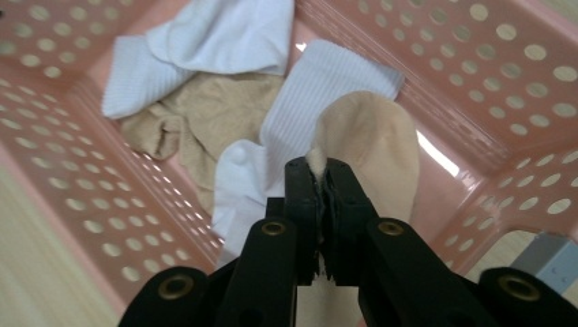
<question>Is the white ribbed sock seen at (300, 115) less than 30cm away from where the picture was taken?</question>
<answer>Yes.</answer>
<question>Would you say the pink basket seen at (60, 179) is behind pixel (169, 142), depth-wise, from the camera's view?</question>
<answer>No.</answer>
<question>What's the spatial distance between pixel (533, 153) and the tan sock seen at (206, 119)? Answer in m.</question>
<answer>Just about 0.194m.</answer>
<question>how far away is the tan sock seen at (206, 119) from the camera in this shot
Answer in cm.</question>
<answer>Maybe 19.4cm.</answer>
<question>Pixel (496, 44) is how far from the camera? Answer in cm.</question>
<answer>The camera is 14.0cm from pixel (496, 44).</answer>
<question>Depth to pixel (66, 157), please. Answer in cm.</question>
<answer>About 16.9cm from the camera.</answer>
